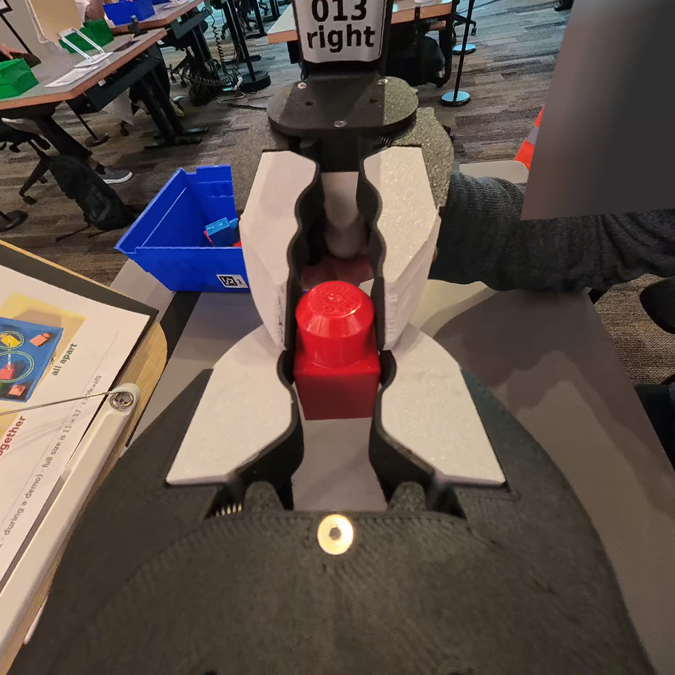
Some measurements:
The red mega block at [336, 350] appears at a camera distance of 9.2 cm.
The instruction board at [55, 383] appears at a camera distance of 16.7 cm.
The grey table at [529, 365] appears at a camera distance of 33.2 cm.
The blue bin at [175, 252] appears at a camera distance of 38.4 cm.
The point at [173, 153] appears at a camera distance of 255.7 cm.
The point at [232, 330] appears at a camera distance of 42.0 cm.
